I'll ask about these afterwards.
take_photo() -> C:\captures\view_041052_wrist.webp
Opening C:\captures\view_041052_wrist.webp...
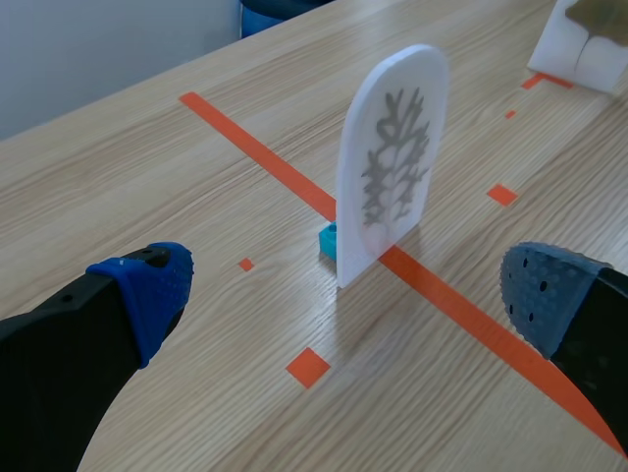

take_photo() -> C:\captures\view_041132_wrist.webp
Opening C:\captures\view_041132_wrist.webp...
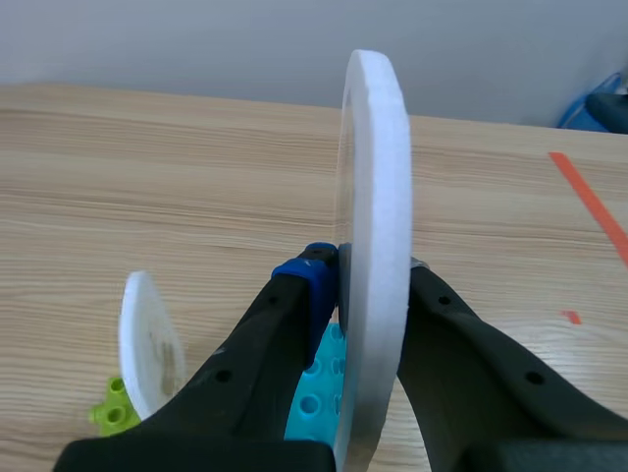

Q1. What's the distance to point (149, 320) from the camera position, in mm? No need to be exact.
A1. 177 mm

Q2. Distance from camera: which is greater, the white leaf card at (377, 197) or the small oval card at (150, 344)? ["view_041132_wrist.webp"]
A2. the small oval card

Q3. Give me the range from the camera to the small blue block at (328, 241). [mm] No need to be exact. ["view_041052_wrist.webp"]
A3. 281 mm

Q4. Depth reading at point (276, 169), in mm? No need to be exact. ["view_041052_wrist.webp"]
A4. 351 mm

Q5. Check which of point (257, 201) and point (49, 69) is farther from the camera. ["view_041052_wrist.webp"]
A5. point (49, 69)

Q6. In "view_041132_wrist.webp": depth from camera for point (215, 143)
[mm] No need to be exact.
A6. 404 mm

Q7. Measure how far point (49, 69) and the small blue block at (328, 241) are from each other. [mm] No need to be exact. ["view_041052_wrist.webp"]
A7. 1184 mm

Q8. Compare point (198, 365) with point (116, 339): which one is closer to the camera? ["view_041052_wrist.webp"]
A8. point (116, 339)

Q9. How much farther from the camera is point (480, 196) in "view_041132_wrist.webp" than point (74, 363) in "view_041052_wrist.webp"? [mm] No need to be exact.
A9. 302 mm

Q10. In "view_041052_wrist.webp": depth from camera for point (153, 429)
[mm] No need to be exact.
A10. 220 mm

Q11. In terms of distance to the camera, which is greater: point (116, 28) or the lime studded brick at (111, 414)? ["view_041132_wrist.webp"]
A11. point (116, 28)

